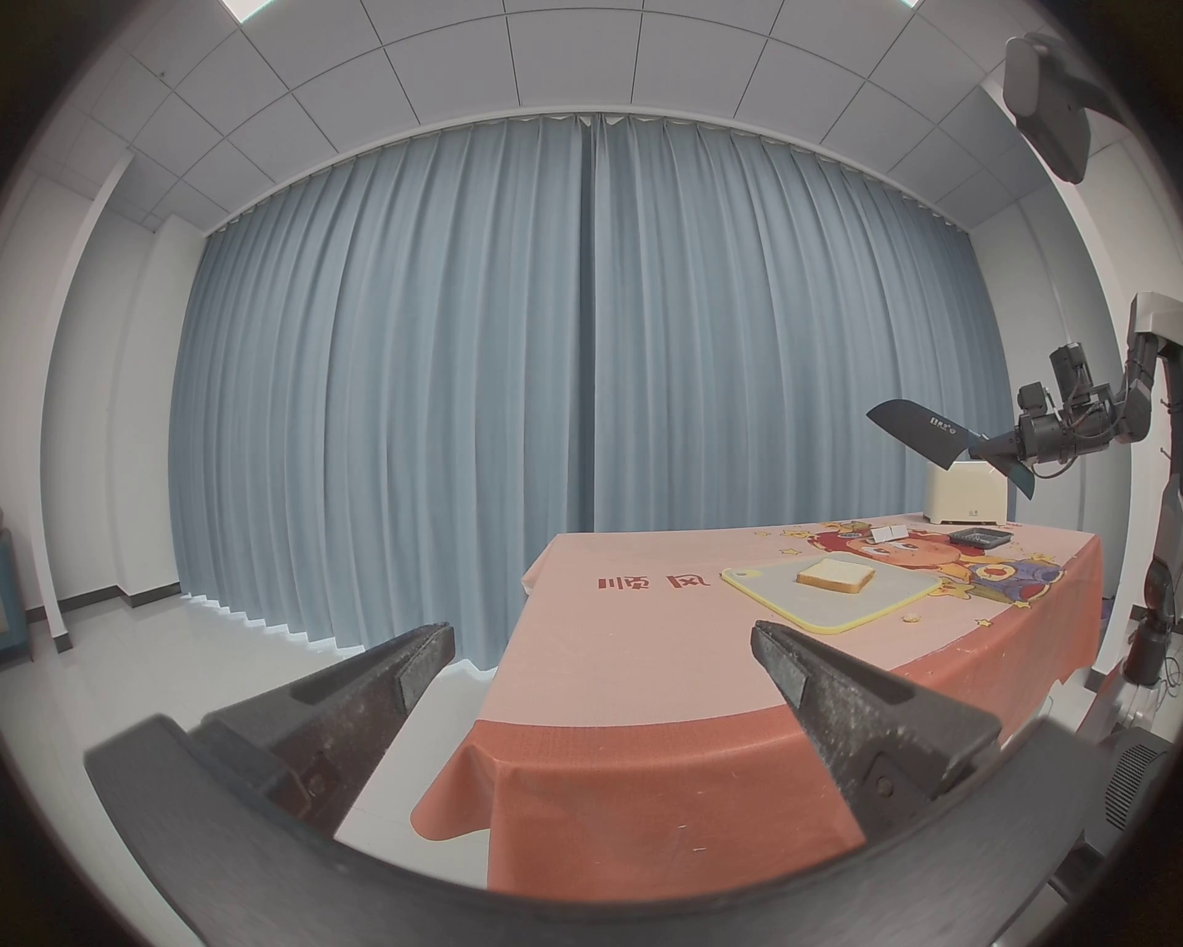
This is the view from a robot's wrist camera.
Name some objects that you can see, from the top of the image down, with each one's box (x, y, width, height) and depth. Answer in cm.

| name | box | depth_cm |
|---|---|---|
| blue curtain | [169, 118, 841, 549] | 118.9 |
| grey cutting board | [721, 552, 219, 82] | 27.3 |
| bread slice | [796, 558, 80, 36] | 32.6 |

